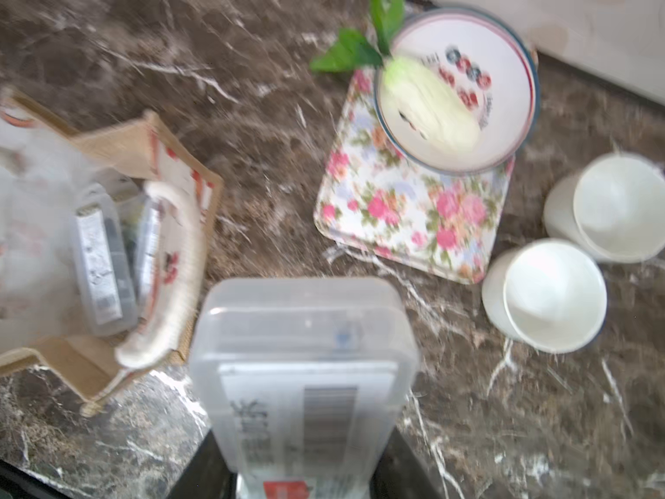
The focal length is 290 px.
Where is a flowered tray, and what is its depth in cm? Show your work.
Position in the image: (419, 216)
Endpoints: (333, 149), (502, 205)
Size in pixels = √((502 − 333)² + (205 − 149)²) = 178 px
True size ≈ 21.6 cm
Depth = focal length × true size / size in pixels = 290 × 21.6 / 178 = 35.2 cm
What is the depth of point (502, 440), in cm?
34.7
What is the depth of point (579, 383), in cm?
35.1
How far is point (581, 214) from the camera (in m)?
0.332
